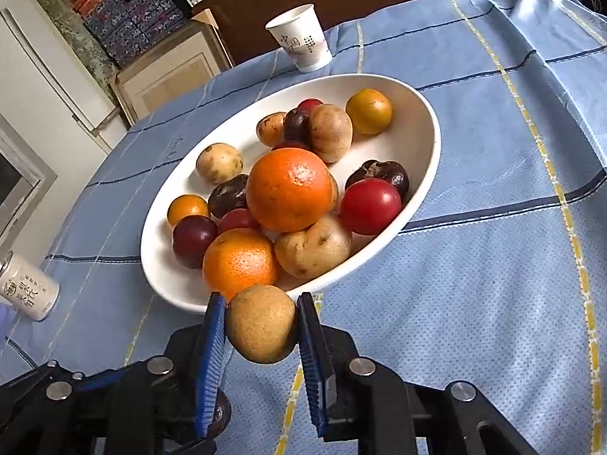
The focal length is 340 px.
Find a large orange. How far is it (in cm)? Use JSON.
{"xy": [288, 191], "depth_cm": 16.4}
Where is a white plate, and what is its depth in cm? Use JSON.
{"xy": [411, 141], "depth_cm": 22.6}
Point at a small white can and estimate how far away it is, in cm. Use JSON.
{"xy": [20, 282], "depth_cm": 34.7}
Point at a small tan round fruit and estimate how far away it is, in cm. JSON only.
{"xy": [261, 324], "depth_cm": 11.1}
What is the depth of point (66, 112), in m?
1.354
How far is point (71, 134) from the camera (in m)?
1.379
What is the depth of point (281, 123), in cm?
29.9
